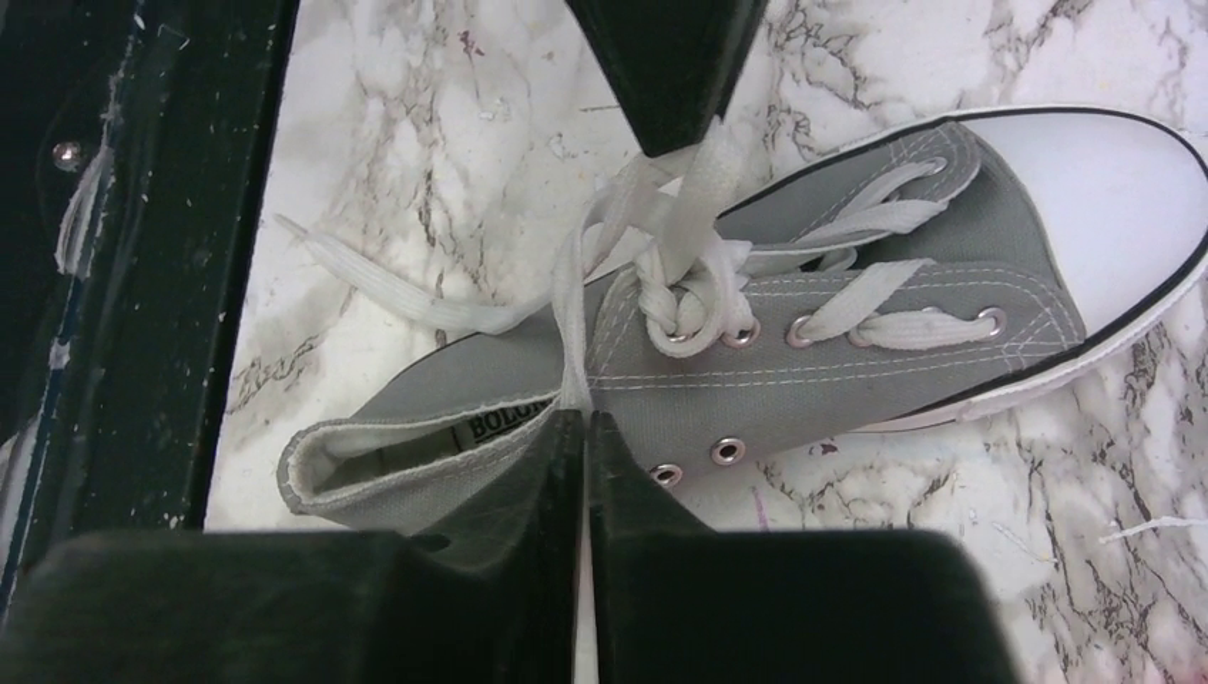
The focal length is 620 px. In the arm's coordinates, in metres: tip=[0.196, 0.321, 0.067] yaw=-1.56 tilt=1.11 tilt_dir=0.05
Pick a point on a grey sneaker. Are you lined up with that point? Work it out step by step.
Grey sneaker: pixel (908, 291)
Where the gripper would land if lowered straight down: (605, 442)
Error right in the picture ≈ 0.079 m
Error up in the picture ≈ 0.031 m
Picture right, in the arm's axes = (cos(yaw), sin(yaw)) = (cos(-1.56), sin(-1.56)) = (0.011, -1.000)
Picture up, in the arm's axes = (-sin(yaw), cos(yaw)) = (1.000, 0.011)
Move = error right × picture right + error up × picture up = 0.079 × (0.011, -1.000) + 0.031 × (1.000, 0.011) = (0.032, -0.079) m
Target = tip + move = (0.196, 0.321) + (0.032, -0.079) = (0.228, 0.242) m
Distance to move = √(0.032² + (-0.079)²) = 0.085 m
Lined up (within 0.02 m)? 0.085 ≥ 0.02, so no
